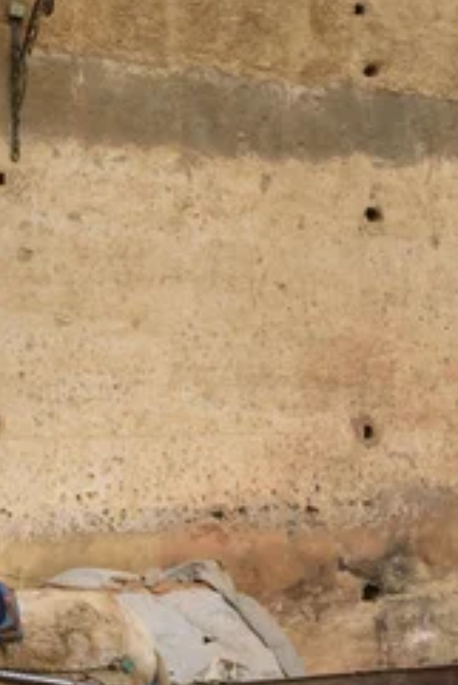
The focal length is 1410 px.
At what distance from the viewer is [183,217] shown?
10.4 meters

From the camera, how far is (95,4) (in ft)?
33.7

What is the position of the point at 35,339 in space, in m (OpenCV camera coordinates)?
(-1.34, -0.02, 9.71)

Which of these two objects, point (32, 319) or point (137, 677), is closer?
point (137, 677)

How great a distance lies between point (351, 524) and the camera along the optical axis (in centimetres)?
1072

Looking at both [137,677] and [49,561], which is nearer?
[137,677]

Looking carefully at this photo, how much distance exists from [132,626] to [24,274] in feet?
12.4

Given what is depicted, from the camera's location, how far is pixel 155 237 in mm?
10227

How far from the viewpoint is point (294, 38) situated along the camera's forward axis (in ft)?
36.3

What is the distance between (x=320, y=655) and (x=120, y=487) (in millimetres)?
2009

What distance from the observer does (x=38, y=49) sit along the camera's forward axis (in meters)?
9.99

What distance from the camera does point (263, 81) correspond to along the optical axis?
35.7ft

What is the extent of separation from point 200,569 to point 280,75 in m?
3.86

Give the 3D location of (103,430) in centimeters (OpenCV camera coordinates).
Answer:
(-88, 62, 988)

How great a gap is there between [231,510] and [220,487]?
0.19 meters

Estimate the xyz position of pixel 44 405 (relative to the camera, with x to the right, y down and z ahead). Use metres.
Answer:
(-1.27, 0.43, 9.69)

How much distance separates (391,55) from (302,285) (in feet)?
7.10

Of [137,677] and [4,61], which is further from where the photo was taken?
[4,61]

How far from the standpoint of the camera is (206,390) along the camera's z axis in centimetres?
1027

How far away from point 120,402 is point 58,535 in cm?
103

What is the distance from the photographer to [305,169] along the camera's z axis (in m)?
10.9
